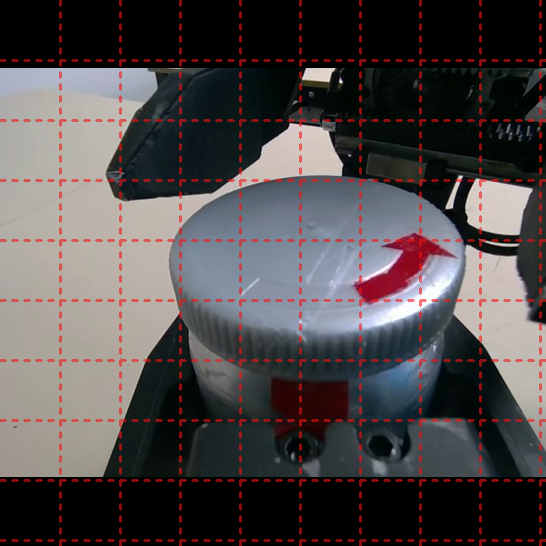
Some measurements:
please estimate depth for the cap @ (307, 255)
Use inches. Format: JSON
{"answer_in": 2.9}
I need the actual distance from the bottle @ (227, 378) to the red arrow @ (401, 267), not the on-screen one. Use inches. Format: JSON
{"answer_in": 1.5}
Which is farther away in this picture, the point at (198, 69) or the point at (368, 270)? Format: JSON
{"answer": "point at (198, 69)"}
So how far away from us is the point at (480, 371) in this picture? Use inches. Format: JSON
{"answer_in": 3.0}
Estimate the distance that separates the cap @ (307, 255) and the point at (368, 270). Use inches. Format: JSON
{"answer_in": 0.5}
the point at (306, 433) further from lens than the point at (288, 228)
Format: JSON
{"answer": false}
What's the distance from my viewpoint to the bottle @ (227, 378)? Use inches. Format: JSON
{"answer_in": 2.9}
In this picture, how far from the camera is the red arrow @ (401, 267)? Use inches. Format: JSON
{"answer_in": 2.7}
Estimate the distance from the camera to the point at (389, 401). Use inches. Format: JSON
{"answer_in": 2.8}
